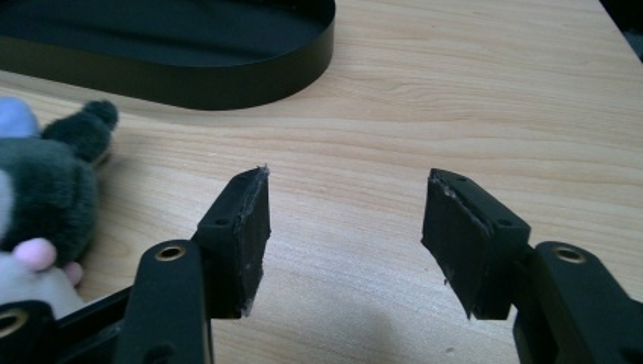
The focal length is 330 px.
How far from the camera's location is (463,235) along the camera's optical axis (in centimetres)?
7.9

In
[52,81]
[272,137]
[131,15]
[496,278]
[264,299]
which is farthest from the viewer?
[131,15]

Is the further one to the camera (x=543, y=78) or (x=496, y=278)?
(x=543, y=78)

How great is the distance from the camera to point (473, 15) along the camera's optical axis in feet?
0.974

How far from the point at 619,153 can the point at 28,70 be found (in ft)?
1.215

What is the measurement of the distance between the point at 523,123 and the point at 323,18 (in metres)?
0.166

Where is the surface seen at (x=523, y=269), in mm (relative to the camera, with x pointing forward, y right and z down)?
(68, 42, 18)

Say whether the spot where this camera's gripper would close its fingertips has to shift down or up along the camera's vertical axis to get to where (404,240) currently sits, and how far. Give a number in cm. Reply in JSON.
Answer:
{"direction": "down", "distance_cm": 2.0}

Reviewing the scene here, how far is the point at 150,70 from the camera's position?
0.187 m

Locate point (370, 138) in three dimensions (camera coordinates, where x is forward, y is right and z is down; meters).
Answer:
(0.190, 0.029, -0.025)

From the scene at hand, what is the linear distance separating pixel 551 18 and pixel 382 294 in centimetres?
31.7

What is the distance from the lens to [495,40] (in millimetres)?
269

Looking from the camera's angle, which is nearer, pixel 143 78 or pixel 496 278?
pixel 496 278

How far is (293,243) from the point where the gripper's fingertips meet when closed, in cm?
4.5

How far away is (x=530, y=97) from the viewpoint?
220 millimetres

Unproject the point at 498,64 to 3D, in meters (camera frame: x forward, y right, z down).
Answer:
(0.246, 0.133, -0.088)

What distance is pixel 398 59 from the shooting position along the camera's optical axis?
24.4cm

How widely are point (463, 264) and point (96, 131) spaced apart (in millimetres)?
153

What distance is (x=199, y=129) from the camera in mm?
191

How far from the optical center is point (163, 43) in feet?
0.806

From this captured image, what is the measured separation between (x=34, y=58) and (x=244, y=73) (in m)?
0.139

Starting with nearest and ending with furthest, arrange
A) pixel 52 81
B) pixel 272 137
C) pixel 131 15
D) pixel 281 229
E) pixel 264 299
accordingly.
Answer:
pixel 264 299 → pixel 281 229 → pixel 272 137 → pixel 52 81 → pixel 131 15

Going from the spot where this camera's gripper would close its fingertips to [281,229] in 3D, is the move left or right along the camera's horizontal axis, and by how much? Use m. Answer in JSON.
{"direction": "left", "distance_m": 0.027}

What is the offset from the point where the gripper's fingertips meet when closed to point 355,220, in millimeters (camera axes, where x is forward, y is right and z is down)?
(42, 7, 12)

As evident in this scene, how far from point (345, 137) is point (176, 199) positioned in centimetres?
9.5

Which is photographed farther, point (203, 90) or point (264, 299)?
point (203, 90)

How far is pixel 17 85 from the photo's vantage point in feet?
0.699
